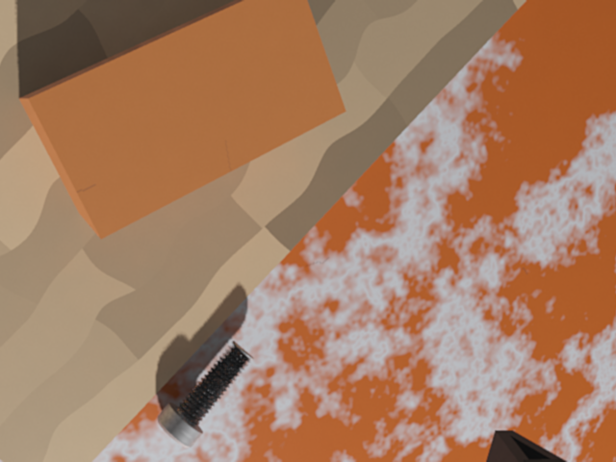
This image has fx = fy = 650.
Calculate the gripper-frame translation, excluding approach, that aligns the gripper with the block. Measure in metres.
0.007 m to the left, 0.046 m up

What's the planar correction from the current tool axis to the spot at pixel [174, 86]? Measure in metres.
0.009 m to the left, 0.052 m up

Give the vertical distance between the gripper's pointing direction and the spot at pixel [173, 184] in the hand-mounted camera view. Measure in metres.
0.028 m up

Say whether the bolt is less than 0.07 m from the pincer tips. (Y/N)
N

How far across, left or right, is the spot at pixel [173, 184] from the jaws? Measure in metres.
0.010 m to the left

